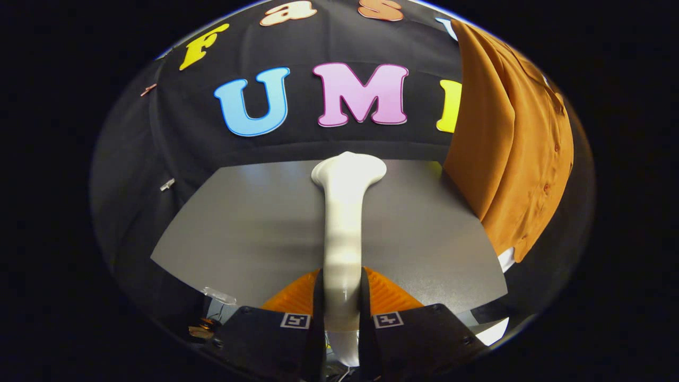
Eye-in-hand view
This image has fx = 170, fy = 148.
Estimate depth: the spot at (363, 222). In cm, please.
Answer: Approximately 21 centimetres.
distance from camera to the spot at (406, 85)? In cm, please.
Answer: Roughly 49 centimetres from the viewpoint.
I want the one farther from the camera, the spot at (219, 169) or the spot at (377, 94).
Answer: The spot at (377, 94) is farther.
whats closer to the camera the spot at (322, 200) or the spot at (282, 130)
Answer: The spot at (322, 200) is closer to the camera.
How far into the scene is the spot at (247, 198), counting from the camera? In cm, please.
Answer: Roughly 26 centimetres from the viewpoint.
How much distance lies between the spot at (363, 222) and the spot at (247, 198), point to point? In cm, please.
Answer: The distance is about 19 centimetres.
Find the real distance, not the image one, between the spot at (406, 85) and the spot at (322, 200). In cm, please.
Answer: About 61 centimetres.
